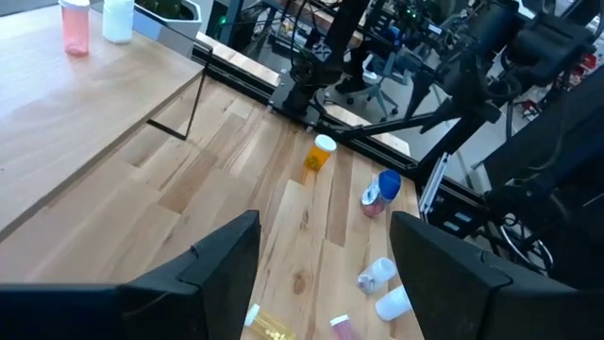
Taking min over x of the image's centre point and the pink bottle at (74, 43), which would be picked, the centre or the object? the object
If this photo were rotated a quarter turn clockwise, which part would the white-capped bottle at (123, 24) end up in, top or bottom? top
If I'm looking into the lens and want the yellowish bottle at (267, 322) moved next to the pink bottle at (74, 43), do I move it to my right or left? right
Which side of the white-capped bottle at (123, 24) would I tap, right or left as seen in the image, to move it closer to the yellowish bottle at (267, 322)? left
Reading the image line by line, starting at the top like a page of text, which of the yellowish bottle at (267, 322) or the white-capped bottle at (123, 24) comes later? the yellowish bottle
